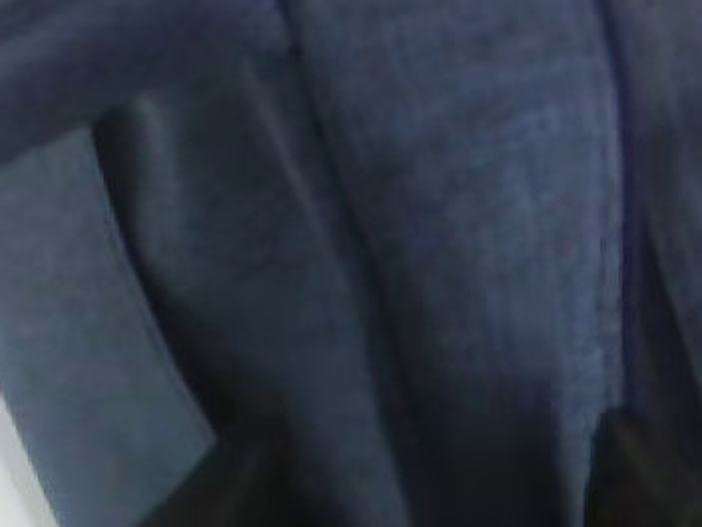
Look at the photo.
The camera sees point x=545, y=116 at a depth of 4 inches.
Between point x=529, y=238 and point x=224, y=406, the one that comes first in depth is point x=529, y=238.
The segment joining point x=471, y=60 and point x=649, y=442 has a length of 2 inches.
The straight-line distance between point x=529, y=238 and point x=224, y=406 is 2 inches.
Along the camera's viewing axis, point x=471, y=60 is 4 inches out.
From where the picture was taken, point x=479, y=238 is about 4 inches away.
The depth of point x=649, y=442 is 4 inches.
